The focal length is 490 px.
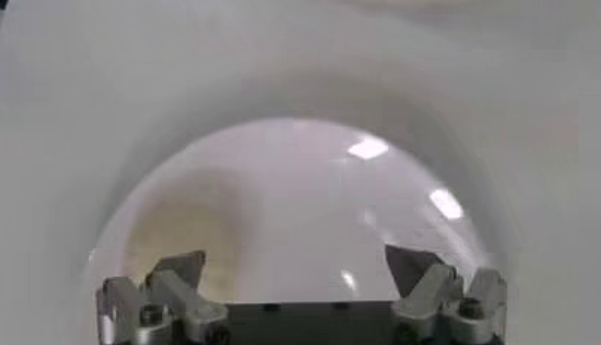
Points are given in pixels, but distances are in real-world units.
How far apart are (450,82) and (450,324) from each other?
0.952ft

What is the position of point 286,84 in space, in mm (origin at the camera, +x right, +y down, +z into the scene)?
(-12, -72, 395)

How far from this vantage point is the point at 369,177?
1.242ft

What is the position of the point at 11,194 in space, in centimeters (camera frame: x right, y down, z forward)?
(-22.5, 1.7, 37.2)

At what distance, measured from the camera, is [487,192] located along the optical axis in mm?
406

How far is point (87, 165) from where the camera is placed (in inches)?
14.88

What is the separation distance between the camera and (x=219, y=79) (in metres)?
0.390

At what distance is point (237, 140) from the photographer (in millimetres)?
362

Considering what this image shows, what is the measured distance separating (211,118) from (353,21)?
0.141 meters

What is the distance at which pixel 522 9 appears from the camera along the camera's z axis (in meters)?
0.417

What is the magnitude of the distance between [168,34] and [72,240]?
0.584ft

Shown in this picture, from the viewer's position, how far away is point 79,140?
37.8 centimetres

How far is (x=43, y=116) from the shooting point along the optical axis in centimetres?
37.6

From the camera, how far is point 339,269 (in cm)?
38.7

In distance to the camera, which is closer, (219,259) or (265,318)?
(265,318)

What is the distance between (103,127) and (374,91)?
0.717ft

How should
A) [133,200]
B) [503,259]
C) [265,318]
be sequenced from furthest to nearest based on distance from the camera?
[503,259] → [133,200] → [265,318]

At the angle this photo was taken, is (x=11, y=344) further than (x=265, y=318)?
Yes

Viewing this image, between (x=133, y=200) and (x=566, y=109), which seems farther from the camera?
(x=566, y=109)

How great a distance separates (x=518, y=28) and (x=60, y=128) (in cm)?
38.5

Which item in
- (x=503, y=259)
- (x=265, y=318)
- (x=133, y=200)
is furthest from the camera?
(x=503, y=259)

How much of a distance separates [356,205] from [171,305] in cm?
23.8

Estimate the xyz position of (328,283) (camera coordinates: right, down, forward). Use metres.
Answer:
(0.021, 0.086, 0.386)
